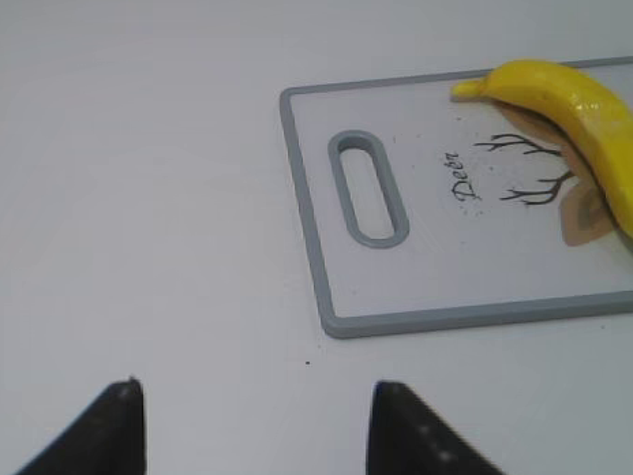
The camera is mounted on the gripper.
[request] Moving forward 20 centimetres along where it's aimed, does the hand stay short of the white cutting board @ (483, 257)?
[reply] Yes
[request] What is the lateral distance, with direction, from the gripper tips to the white cutting board?
[reply] Right by 14.5 centimetres
